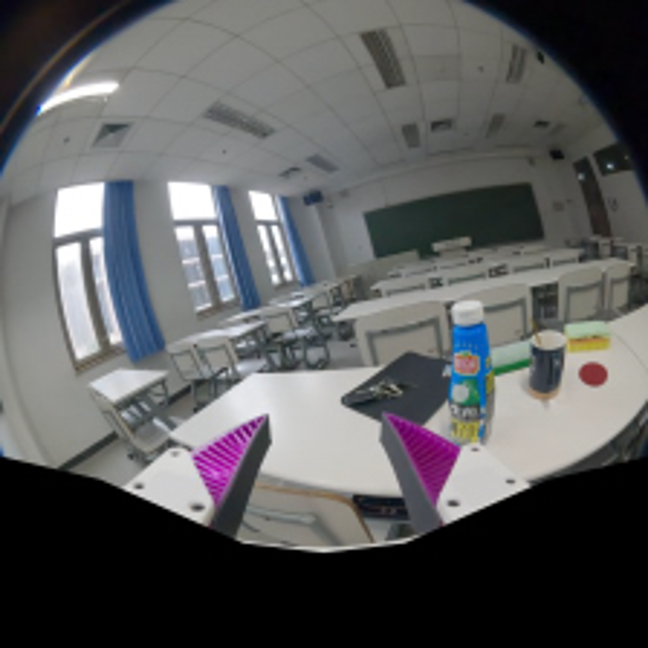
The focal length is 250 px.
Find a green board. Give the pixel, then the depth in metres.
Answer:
(449, 221), 5.459 metres

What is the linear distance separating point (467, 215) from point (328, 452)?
6.75m

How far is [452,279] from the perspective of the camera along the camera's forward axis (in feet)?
6.72

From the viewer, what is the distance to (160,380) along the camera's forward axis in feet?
3.76

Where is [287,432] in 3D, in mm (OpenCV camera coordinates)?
(-75, 226, 485)

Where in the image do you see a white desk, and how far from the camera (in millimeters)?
(319, 458), 386 millimeters

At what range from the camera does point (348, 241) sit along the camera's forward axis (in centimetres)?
652.9

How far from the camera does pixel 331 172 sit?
4971 millimetres

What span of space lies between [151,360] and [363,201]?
5.98 m

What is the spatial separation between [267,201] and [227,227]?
6.456ft

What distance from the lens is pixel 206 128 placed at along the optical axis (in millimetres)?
2090

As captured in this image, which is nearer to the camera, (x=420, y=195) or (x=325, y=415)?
(x=325, y=415)

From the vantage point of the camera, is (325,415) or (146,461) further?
(146,461)

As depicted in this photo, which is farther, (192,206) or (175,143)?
(192,206)

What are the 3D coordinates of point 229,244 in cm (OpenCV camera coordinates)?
(-159.1, -132.4, 392.2)

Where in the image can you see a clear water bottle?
(470,371)

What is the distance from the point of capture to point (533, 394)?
1.063 feet

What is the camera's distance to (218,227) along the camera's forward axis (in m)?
3.90

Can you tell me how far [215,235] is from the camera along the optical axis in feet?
12.78

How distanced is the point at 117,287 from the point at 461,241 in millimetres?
5468

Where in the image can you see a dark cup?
(548, 357)
